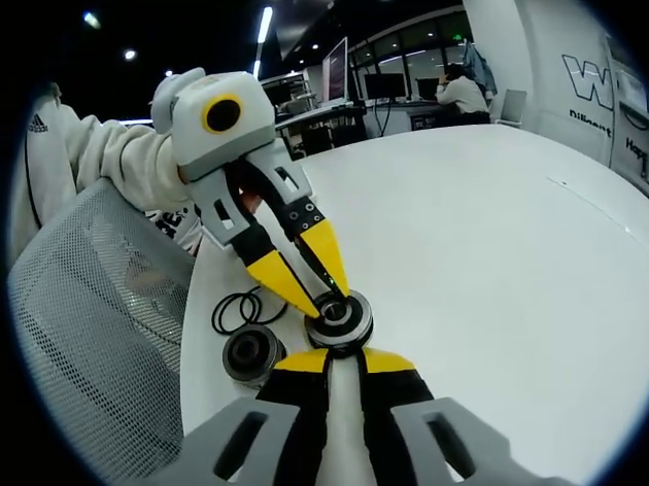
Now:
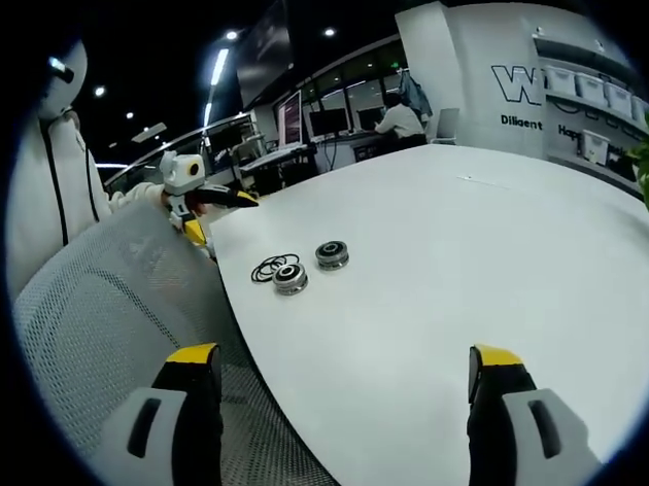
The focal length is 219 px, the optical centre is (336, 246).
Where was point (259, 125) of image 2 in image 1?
[310, 83]
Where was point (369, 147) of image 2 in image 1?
[427, 118]
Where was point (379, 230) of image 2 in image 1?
[447, 268]
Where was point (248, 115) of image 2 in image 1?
[301, 74]
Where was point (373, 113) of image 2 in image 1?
[433, 83]
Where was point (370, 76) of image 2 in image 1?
[431, 45]
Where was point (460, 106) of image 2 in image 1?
[528, 90]
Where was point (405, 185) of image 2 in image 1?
[484, 176]
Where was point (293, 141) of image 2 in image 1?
[336, 97]
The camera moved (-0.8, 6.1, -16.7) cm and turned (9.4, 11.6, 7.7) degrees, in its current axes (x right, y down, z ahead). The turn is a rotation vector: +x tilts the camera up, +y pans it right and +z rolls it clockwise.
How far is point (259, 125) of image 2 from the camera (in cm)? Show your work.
In image 1: (310, 83)
Lens distortion: too large to triangulate
Depth by eye: about 407.7 cm
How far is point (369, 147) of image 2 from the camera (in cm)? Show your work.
In image 1: (427, 118)
Lens distortion: too large to triangulate
Depth by eye: about 203.7 cm
